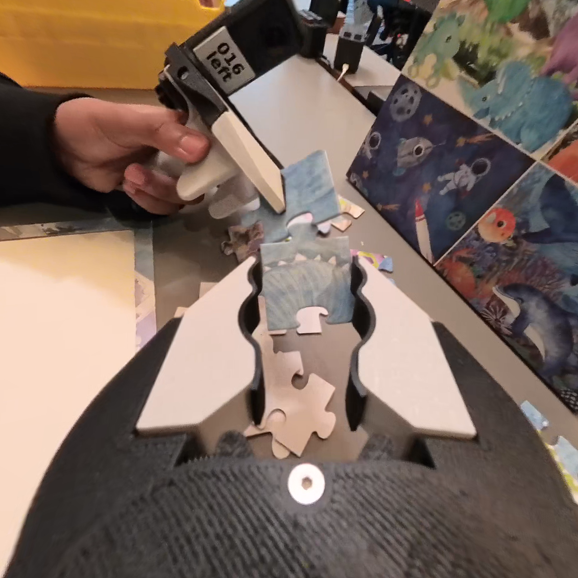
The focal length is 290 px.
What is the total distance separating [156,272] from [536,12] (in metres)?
0.33

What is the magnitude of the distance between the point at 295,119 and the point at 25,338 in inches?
15.21

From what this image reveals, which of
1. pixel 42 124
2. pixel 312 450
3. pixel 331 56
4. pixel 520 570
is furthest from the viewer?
pixel 331 56

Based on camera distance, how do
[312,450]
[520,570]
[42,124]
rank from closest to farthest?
[520,570], [312,450], [42,124]

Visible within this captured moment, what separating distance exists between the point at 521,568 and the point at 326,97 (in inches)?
21.62

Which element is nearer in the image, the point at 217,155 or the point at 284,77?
the point at 217,155

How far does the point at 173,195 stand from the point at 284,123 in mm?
249

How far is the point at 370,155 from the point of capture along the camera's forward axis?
0.996 feet

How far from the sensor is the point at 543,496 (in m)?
0.05

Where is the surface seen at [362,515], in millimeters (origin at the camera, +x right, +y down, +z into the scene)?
(12, 36, 46)

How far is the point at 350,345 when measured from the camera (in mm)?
215

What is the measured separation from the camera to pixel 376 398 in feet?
0.22

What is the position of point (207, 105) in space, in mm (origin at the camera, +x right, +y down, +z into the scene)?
(-46, -106, 169)

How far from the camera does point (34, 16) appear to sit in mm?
314

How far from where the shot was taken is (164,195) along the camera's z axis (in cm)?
21.9

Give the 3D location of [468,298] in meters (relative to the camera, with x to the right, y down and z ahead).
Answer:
(0.160, 0.009, 0.246)

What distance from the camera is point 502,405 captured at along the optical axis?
2.52 inches

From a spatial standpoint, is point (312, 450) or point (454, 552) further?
point (312, 450)

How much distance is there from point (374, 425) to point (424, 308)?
196 mm

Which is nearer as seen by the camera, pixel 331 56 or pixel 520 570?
pixel 520 570

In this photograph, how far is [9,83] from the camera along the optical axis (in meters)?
0.22

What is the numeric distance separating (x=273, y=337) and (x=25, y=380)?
5.77 inches

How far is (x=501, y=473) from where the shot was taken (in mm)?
53
